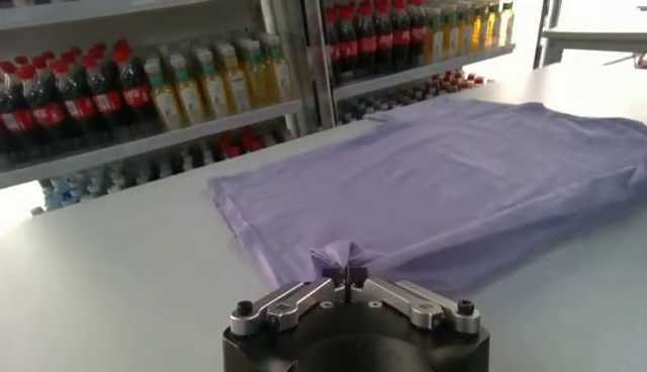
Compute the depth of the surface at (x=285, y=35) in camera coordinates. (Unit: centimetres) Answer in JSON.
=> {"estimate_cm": 103.5}
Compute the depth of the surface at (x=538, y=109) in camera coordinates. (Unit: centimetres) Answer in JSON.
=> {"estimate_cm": 56.5}
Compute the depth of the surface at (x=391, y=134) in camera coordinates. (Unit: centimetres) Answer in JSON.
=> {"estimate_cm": 56.4}
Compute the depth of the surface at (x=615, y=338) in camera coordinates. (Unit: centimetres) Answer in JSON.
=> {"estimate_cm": 23.1}
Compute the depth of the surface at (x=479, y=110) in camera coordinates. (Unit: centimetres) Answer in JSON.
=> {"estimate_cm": 60.7}
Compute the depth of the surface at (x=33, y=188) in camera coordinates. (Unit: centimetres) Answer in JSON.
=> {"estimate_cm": 113.2}
